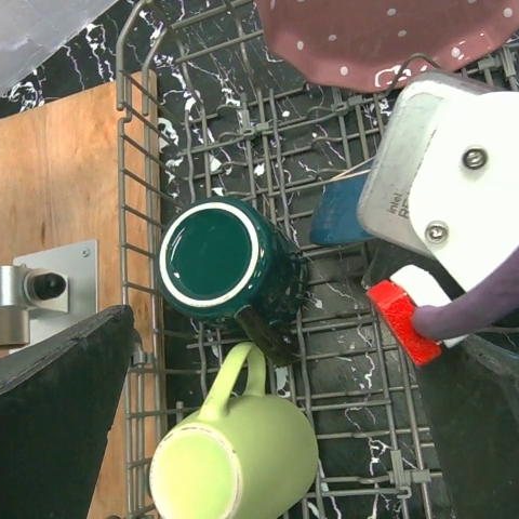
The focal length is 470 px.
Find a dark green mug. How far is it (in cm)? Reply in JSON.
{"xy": [233, 267], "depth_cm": 28.9}
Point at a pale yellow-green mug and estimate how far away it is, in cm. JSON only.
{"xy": [233, 470], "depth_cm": 24.0}
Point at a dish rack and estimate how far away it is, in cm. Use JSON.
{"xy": [257, 134], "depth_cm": 41.4}
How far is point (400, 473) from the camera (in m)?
0.311
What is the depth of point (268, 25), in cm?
31.4
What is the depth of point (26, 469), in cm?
8.7
